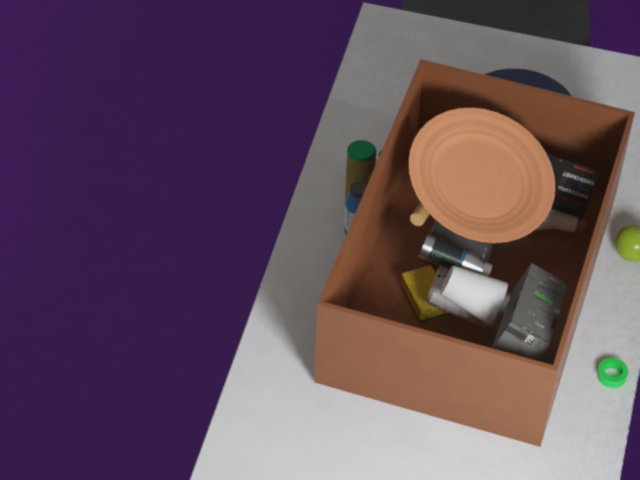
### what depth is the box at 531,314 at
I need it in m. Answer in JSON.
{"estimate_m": 2.90}

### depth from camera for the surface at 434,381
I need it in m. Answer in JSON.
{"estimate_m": 2.92}

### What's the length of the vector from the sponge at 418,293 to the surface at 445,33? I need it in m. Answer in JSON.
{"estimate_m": 0.71}

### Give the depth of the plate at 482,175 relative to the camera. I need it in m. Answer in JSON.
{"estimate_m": 3.12}

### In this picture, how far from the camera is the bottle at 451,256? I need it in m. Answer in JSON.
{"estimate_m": 3.02}

